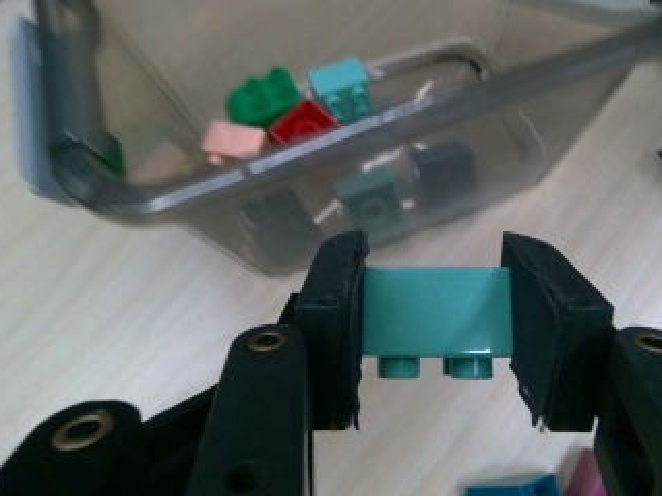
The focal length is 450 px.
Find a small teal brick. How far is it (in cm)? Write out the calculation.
Location: (338, 79)
Endpoints: (320, 99), (369, 83)
Span in the image = √((369 - 320)² + (99 - 83)²) = 52 px
Physical span ≈ 3.1 cm
Depth = focal length × physical span / span in the image = 450 × 3.1 / 52 = 26.8 cm
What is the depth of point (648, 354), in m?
0.067
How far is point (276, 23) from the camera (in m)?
0.328
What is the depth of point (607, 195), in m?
0.270
